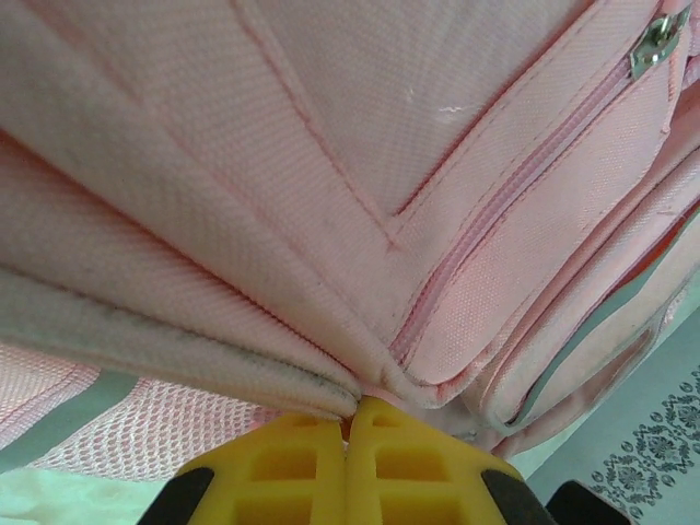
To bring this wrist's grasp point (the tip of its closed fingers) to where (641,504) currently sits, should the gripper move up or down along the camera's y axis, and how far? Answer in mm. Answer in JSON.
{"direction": "down", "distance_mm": 283}

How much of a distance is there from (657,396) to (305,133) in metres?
0.741

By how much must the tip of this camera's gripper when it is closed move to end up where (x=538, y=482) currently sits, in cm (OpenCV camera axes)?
(29.1, 28.9, 54.1)

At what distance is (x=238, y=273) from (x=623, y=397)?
2.423ft

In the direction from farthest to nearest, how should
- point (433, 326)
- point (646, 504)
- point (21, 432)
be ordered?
point (646, 504) > point (433, 326) > point (21, 432)

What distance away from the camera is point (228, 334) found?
2.67 inches

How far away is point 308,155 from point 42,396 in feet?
0.205

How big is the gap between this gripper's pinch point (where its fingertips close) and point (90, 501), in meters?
0.167

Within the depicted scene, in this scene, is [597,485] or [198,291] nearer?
[198,291]

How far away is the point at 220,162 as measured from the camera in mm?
60

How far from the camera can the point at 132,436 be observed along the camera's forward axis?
0.283ft

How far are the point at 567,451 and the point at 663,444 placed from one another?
121 millimetres

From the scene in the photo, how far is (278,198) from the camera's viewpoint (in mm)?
70

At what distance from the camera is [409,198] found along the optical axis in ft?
0.304

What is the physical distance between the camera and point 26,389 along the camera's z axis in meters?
0.073

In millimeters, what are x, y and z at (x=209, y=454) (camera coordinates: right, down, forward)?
(-21, 30, 68)

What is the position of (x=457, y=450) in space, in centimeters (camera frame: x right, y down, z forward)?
(1.9, 3.0, 7.0)

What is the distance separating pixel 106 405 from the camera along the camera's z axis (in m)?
0.080

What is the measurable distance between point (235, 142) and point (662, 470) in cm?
73.8

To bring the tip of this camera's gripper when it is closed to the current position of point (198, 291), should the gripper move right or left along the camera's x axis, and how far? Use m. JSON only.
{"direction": "left", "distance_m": 0.022}

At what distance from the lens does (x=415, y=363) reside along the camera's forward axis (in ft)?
0.369

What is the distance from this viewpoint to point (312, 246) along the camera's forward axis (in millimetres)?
78

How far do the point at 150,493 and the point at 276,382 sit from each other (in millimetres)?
183

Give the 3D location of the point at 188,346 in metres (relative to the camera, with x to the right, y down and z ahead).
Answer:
(-0.023, 0.012, 0.064)

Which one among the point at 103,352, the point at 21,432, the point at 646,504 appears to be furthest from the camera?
the point at 646,504

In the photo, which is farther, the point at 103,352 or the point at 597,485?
the point at 597,485

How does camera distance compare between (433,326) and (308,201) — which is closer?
(308,201)
